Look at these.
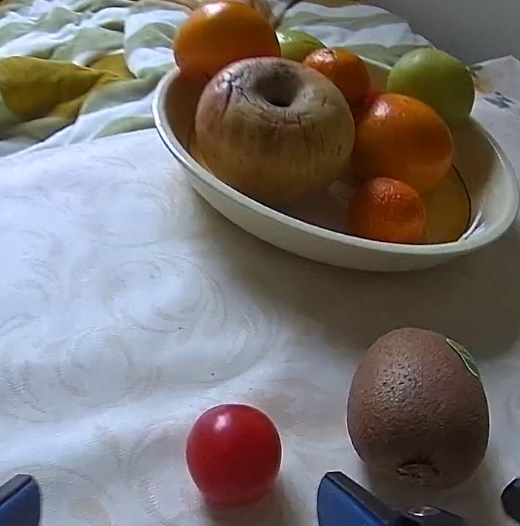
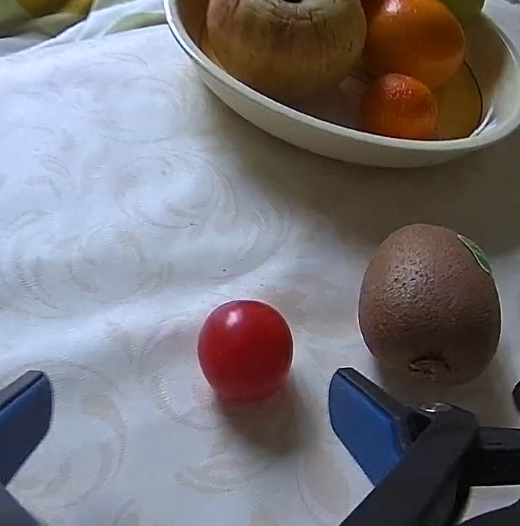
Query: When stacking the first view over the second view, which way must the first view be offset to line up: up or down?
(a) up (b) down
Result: (a)
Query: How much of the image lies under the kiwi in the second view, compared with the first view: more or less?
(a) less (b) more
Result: (b)
